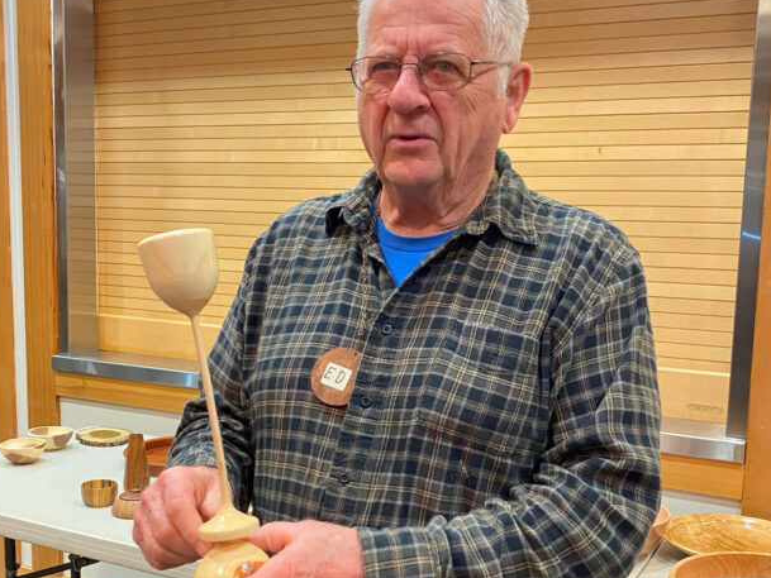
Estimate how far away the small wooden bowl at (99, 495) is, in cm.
182.7
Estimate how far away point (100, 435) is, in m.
2.389
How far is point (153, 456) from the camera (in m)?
2.219
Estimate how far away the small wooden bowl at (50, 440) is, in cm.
230.2
